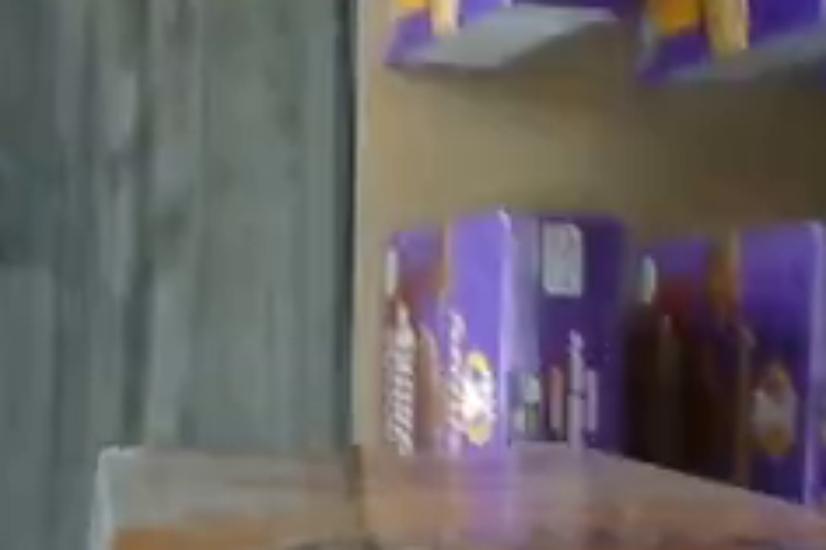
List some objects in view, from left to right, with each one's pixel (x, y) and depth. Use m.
1. purple box: [414, 260]; 0.914 m
2. purple box: [533, 303]; 0.776 m
3. purple box: [684, 338]; 0.915 m

